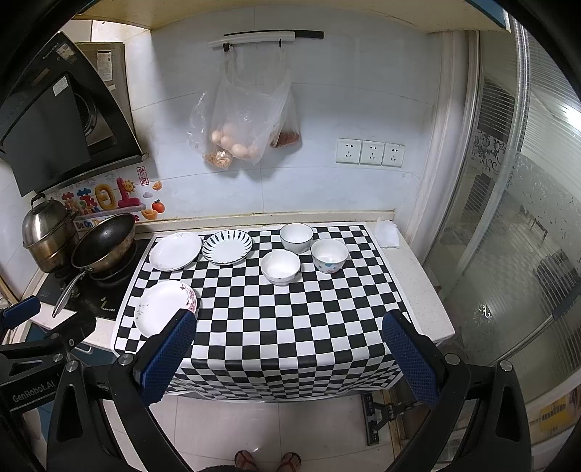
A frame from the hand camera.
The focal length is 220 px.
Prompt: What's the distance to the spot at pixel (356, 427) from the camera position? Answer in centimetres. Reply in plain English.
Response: The camera is 83.7 cm from the spot at pixel (356, 427).

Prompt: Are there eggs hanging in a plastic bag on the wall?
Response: Yes, there are.

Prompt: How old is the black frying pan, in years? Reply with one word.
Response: Unknown

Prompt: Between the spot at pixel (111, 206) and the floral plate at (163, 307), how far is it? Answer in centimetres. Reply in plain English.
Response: Around 59.2 cm.

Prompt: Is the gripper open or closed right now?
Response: The gripper is open.

